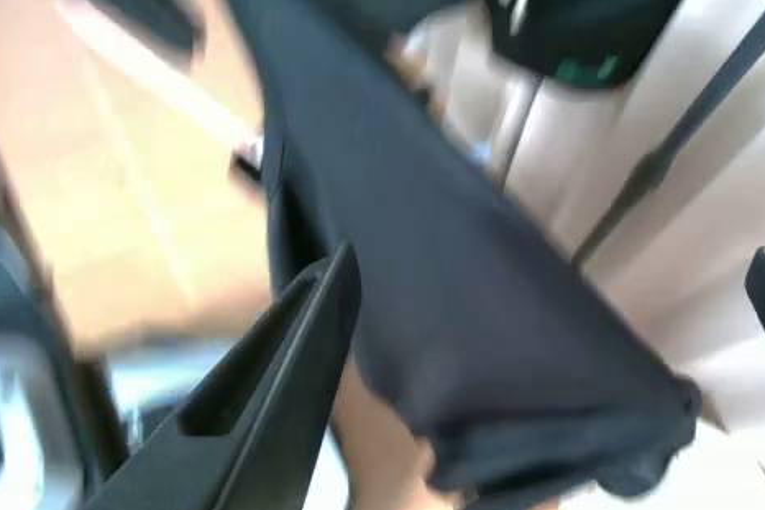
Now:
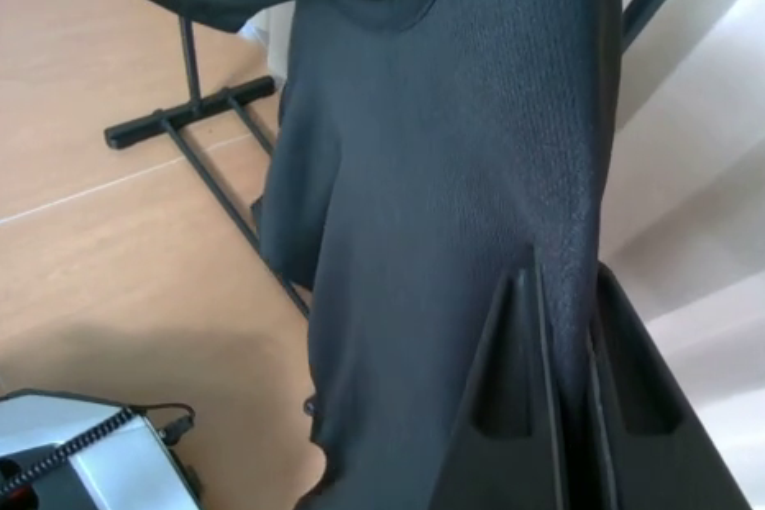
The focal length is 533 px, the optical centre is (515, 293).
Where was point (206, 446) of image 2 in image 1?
[347, 402]
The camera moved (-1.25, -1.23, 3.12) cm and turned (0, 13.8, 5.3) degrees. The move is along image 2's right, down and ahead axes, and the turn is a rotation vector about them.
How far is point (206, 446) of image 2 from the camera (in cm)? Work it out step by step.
Match in image 1: (347, 402)
Lens distortion: small
With the camera's turn undone = (347, 402) rotated by (0, -13.8, -5.3) degrees = (204, 437)
Parallax in y = 437 - 446 = -9 px, too small to triangulate
Depth ≈ 101.9 cm
